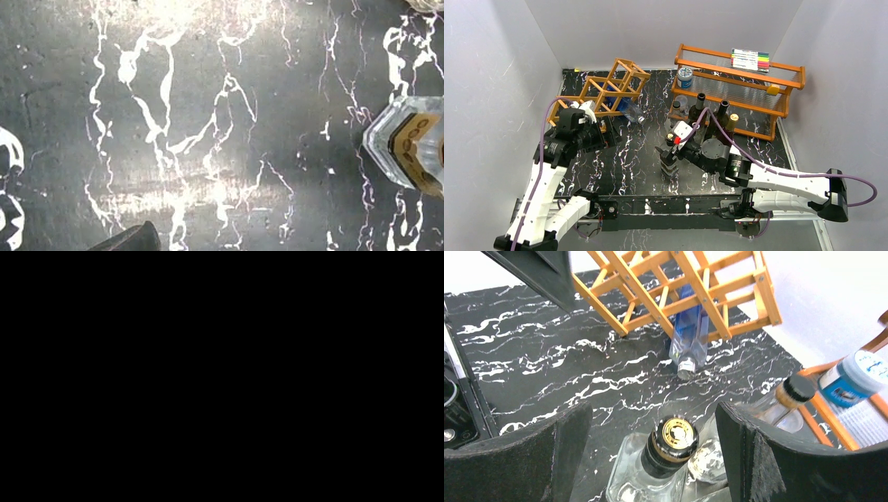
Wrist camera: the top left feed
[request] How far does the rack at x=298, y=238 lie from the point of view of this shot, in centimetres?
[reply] Around 39.5 centimetres.
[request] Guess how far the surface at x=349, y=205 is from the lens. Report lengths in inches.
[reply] About 16.0 inches.
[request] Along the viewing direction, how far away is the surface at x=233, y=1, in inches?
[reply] About 14.2 inches.
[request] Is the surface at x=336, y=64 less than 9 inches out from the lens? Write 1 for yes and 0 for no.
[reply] 0
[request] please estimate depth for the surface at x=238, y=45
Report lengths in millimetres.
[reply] The depth is 365 millimetres.
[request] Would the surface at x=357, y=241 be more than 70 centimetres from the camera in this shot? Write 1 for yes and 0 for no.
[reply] 0
